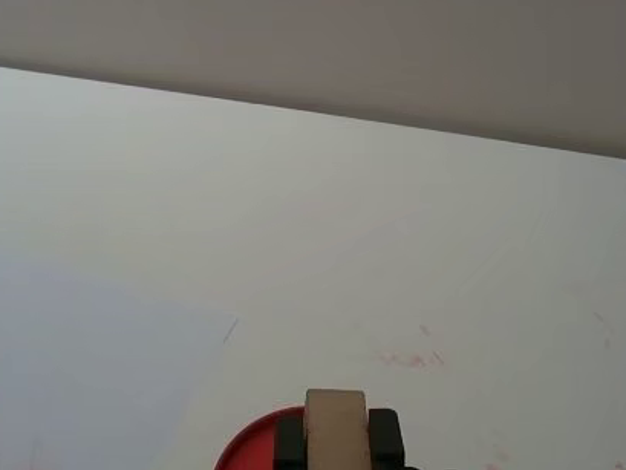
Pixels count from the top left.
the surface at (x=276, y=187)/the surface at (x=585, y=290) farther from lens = surface at (x=276, y=187)
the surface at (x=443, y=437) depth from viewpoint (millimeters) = 218
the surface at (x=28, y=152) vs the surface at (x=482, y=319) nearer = surface at (x=482, y=319)
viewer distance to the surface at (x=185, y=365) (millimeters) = 237
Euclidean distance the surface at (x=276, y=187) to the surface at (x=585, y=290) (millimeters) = 161
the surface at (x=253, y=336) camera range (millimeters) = 249
